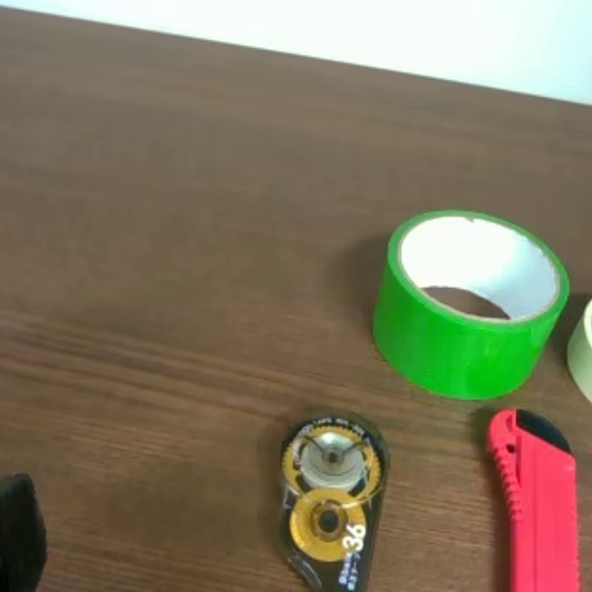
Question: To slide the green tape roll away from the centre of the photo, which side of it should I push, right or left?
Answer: left

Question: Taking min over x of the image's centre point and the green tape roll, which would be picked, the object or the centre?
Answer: the centre

